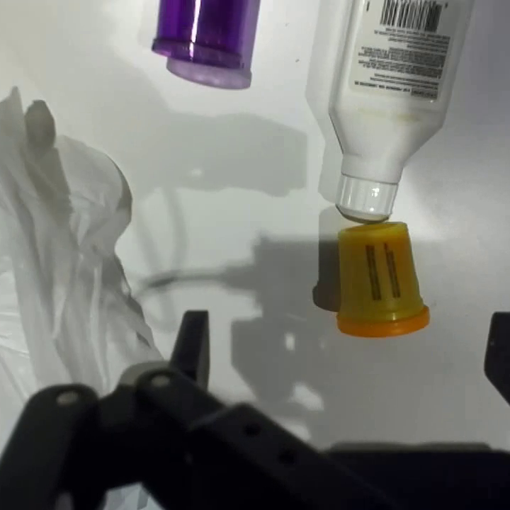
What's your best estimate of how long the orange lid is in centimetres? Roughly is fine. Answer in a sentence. The true length of the orange lid, not its pixel size, is 6 cm.
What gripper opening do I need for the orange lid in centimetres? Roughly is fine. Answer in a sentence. The orange lid is approximately 4 cm in width.
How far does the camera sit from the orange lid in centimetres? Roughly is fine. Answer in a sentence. As far as I can tell, the orange lid is 28 cm from the camera.
